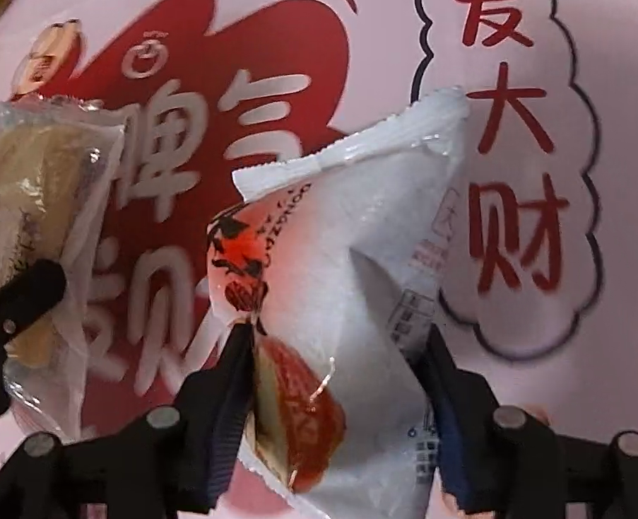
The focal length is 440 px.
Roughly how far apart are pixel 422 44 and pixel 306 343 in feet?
0.533

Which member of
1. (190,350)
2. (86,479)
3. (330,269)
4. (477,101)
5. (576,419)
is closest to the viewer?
(86,479)

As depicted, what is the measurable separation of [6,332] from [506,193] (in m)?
0.201

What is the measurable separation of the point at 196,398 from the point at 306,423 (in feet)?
0.082

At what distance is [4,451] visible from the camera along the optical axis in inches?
9.11

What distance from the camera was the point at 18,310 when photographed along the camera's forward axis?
0.421 feet

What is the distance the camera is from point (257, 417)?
10.4cm

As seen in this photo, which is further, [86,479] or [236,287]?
[236,287]

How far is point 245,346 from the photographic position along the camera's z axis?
107mm

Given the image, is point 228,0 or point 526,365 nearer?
point 526,365

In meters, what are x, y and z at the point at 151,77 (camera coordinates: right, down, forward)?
(-0.102, -0.107, 0.230)

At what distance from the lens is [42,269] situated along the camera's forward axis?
0.474 feet

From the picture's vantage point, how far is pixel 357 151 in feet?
0.354

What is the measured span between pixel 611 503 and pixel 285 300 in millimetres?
82

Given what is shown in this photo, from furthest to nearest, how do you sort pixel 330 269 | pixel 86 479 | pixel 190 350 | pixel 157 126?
pixel 157 126
pixel 190 350
pixel 330 269
pixel 86 479

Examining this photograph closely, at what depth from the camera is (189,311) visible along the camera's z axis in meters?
0.201

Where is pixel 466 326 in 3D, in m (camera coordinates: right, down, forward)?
(0.059, 0.028, 0.167)

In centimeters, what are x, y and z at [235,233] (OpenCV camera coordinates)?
(-2.1, -0.6, 10.9)

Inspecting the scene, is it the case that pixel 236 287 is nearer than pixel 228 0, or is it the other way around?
pixel 236 287

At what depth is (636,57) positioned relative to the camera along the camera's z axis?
15.5 centimetres

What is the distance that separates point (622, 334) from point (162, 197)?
0.750 feet

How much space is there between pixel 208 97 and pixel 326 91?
0.217 ft

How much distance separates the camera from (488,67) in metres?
0.177
